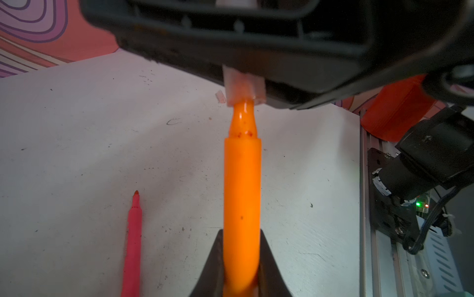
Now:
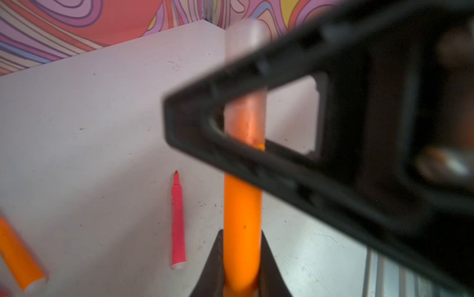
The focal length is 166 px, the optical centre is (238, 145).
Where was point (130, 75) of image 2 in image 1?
[94, 90]
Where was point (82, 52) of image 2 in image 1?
[40, 67]
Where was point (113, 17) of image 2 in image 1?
[80, 33]
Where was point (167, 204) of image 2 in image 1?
[122, 233]
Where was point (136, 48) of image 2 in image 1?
[105, 64]
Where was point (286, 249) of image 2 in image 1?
hidden
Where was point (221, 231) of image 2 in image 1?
on the gripper
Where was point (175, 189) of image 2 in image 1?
[132, 213]
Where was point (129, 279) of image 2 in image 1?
out of view
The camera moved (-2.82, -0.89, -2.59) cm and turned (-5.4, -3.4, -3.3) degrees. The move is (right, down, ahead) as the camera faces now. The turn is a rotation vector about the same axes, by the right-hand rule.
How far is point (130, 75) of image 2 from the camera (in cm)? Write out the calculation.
Same point in image 1: (94, 90)
Lens distortion: small
Without the rotation = (94, 90) rotated by (5.4, 3.4, 3.3) degrees = (109, 67)
Disparity in x = 109 - 130 = -21 px
Pixels from centre = 109 - 238 = -129 px
Depth = (focal length * move right - pixels from centre * move ahead) / disparity = (166 * (-2.82) - (-129) * (-2.59)) / (-21) = (-468.12 - 334.11) / (-21) = -802.23 / (-21) = 38.2 cm
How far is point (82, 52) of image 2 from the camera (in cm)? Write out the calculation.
Same point in image 1: (40, 67)
Lens distortion: small, but non-square pixels can throw off triangulation
Depth: about 43.4 cm
